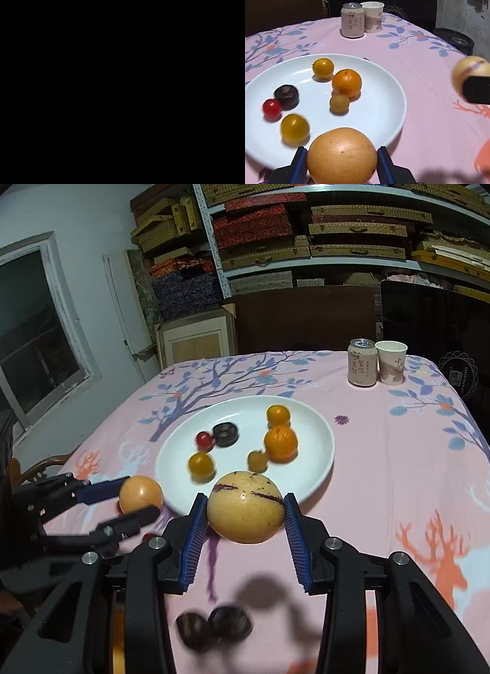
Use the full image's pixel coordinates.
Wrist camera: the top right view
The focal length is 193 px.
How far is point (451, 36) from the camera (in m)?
1.297
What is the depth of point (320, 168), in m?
0.105
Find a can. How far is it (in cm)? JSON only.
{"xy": [353, 19], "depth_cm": 47.4}
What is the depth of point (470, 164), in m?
0.211
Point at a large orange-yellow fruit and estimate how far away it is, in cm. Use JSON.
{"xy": [342, 160], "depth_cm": 10.4}
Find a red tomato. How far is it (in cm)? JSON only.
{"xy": [271, 107], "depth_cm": 26.7}
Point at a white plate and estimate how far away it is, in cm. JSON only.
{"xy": [384, 114], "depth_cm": 27.7}
